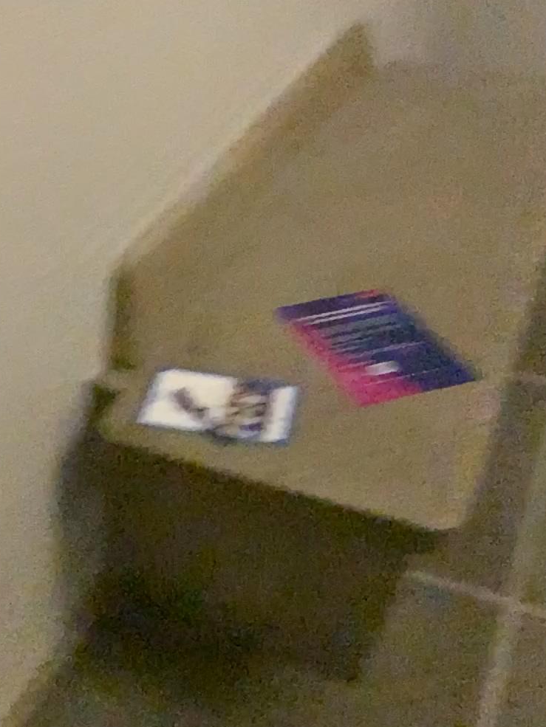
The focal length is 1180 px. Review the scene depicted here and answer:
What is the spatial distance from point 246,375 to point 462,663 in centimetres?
59

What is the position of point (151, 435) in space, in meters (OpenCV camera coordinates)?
(-0.16, 0.10, 1.55)

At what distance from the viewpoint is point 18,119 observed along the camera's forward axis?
1.29 metres

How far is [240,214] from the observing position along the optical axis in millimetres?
2016

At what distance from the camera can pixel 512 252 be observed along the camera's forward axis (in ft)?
6.66

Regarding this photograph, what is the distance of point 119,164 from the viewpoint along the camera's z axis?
5.18 feet

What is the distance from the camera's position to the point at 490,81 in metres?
2.76

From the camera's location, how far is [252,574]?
5.89 feet

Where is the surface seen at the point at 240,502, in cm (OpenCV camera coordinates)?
(-5, 19, 166)

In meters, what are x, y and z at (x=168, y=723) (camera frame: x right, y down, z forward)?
(-0.15, 0.52, 1.73)

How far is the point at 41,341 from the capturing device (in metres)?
1.48

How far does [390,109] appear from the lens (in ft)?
8.55

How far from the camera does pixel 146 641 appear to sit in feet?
6.08

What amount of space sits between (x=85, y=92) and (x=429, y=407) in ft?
2.05
